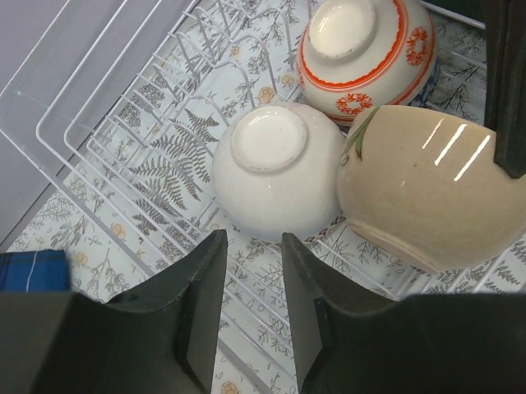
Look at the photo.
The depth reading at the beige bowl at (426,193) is 6.0 in.
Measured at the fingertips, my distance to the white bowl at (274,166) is 3.2 in.
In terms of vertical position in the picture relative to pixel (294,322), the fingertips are further up.
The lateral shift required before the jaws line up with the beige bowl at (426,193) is 3.2 in to the right.
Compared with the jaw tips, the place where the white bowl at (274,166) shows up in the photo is higher.
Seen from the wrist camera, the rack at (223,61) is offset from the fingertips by 1.5 in to the left.
